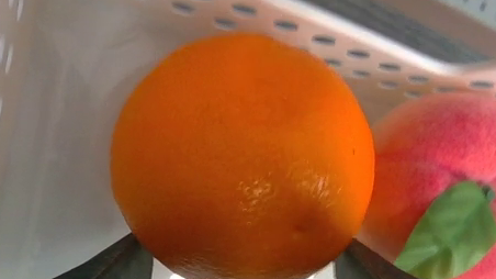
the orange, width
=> ~7.1cm
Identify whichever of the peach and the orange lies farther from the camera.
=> the peach
